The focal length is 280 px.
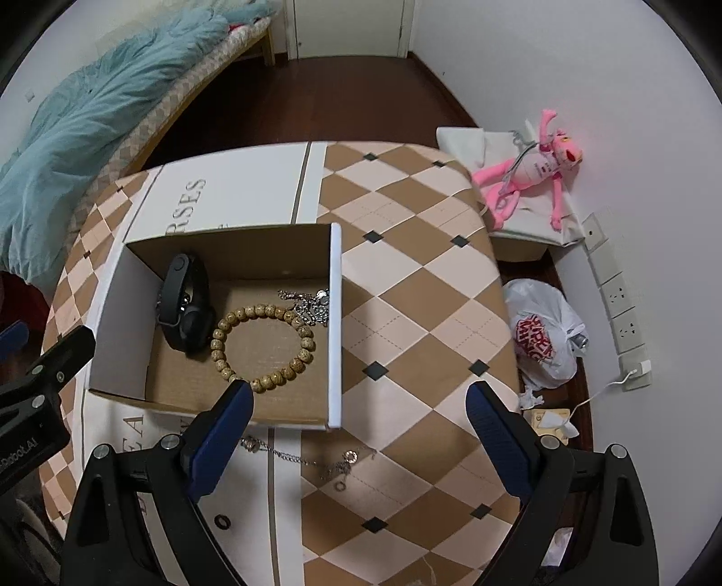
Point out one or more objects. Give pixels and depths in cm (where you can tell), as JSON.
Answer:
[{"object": "black smartwatch", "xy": [185, 310], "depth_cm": 18.3}, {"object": "pink plush toy", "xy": [536, 166], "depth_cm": 55.4}, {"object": "wooden bead bracelet", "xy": [261, 345]}, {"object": "thin silver chain", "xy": [287, 455]}, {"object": "checkered cloth", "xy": [406, 280], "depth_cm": 23.4}, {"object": "plastic bag", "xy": [541, 338], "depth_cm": 49.3}]

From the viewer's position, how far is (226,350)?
0.664 ft

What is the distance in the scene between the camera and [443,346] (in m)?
0.21

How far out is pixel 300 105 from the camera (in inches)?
44.24

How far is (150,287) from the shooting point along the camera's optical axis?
19.7 cm

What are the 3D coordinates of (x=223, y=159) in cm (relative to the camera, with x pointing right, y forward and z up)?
(-17.8, 29.6, 19.3)

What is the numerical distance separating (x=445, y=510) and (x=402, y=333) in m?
0.15

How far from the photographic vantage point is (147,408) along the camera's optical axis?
0.404 feet

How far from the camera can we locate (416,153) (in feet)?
1.00

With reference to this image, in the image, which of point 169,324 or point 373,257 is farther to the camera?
point 373,257

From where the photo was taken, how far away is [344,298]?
0.741 feet

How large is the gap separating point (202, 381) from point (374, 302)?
0.15 meters

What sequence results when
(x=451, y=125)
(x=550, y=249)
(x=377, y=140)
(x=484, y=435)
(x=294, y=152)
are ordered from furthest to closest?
1. (x=451, y=125)
2. (x=377, y=140)
3. (x=550, y=249)
4. (x=294, y=152)
5. (x=484, y=435)

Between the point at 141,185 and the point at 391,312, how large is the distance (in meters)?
0.39

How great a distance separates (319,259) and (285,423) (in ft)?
0.40

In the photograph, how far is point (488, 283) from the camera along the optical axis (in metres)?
0.24

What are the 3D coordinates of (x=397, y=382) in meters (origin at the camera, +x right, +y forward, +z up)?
(0.028, 0.201, -0.056)

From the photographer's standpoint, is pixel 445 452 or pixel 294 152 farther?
pixel 294 152
